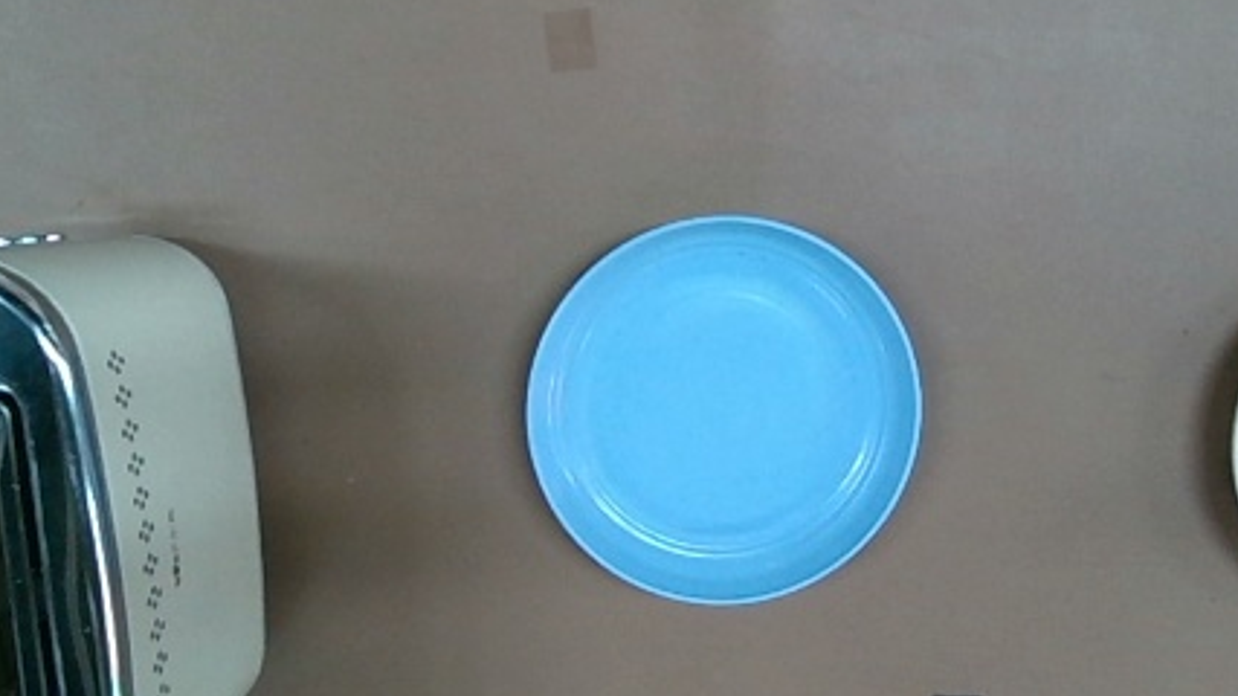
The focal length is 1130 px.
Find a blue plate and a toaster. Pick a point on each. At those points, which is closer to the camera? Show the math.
Blue plate: at (720, 404), depth ≈ 58.1 cm
Toaster: at (24, 398), depth ≈ 38.7 cm
Depths: 38.7 < 58.1
Closer to the camera: toaster
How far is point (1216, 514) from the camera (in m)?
0.61
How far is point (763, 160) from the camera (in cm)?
57.6
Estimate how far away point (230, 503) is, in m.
0.52
